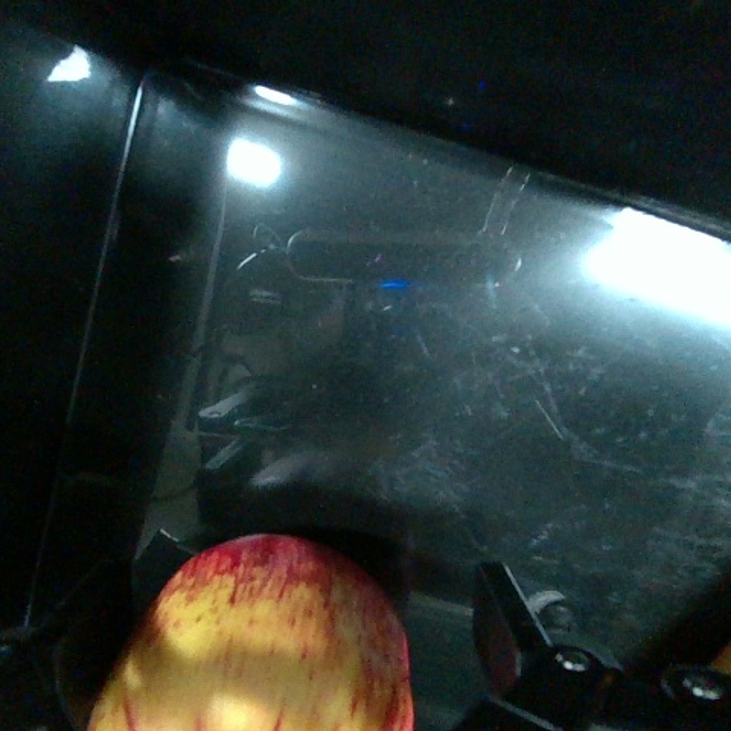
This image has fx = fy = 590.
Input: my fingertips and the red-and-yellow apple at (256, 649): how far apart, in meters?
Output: about 0.054 meters
